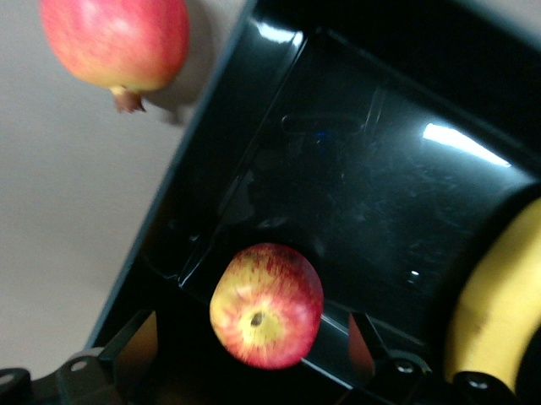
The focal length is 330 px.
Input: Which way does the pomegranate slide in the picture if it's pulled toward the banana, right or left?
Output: Right
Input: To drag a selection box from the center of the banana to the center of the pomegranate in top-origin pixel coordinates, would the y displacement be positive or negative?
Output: Negative
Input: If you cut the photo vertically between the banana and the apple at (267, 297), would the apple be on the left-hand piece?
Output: Yes
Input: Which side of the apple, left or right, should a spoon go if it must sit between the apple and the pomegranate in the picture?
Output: Left
